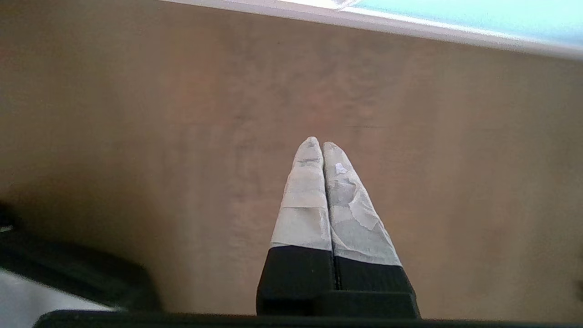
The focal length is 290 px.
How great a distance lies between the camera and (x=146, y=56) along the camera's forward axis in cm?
55.2

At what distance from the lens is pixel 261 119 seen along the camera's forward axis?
2.121 feet

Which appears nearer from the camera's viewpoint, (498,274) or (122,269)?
(122,269)

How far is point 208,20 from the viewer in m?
0.575

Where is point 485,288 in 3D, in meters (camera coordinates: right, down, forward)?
(0.662, 0.419, 0.994)

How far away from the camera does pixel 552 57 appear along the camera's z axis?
862 millimetres

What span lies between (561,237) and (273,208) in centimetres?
106.2

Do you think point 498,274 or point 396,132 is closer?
point 396,132

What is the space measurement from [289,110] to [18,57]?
0.491 meters

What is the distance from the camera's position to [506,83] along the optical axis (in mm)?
881

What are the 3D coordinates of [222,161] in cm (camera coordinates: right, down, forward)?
(-15.3, -1.1, 63.4)

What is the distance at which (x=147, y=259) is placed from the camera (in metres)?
0.619

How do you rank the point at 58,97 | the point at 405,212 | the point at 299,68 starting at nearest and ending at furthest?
the point at 58,97
the point at 299,68
the point at 405,212

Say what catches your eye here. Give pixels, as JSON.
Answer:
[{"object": "sliding wardrobe door", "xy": [478, 18]}]

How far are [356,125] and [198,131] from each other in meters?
0.378

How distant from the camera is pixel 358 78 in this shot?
711 millimetres

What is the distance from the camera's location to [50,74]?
50.9 centimetres

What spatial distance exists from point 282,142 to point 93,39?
0.405 m
